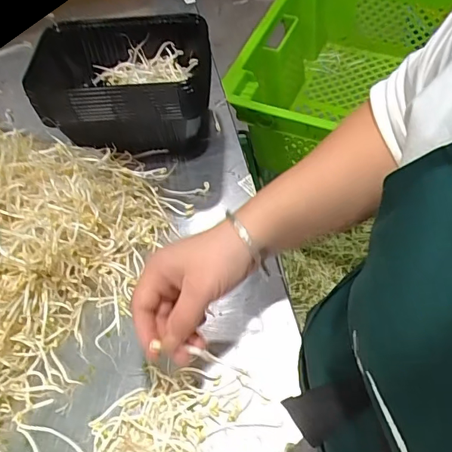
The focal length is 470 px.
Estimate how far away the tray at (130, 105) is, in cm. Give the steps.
Endpoints: (22, 82), (211, 82)
Real size ≈ 21.4 cm
Apparent size = 211 - 22 = 189 px
Depth = focal length * real size / apparent size = 470 * 21.4 / 189 = 53.2 cm
